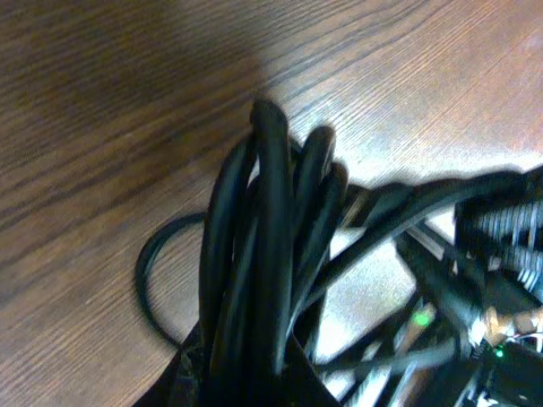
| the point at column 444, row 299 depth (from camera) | 5.7 in |
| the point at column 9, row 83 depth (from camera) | 4.3 in |
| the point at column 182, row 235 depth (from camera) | 6.2 in |
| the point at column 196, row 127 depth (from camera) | 6.0 in |
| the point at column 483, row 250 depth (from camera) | 5.9 in |
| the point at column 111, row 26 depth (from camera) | 4.9 in |
